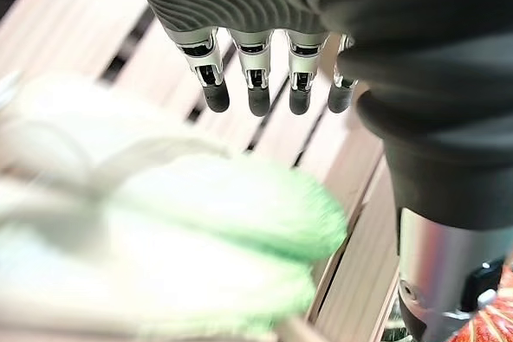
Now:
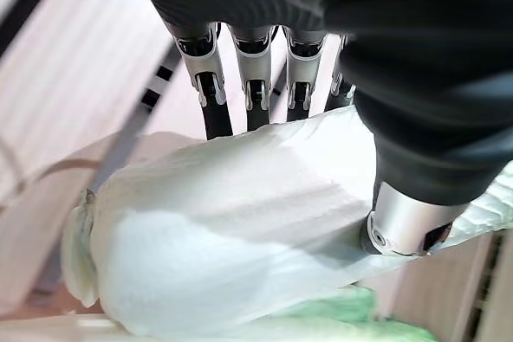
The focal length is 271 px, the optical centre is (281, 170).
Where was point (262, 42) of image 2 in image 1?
on the gripper
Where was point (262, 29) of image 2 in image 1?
on the gripper
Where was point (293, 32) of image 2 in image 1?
on the gripper
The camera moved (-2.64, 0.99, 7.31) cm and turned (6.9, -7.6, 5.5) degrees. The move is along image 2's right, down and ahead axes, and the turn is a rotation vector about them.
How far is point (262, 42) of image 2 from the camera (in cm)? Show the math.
Match in image 1: it moves with the camera, so can't triangulate
Estimated depth ~ 11.9 cm
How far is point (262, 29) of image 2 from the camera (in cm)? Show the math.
Match in image 1: it moves with the camera, so can't triangulate
Estimated depth ~ 10.7 cm
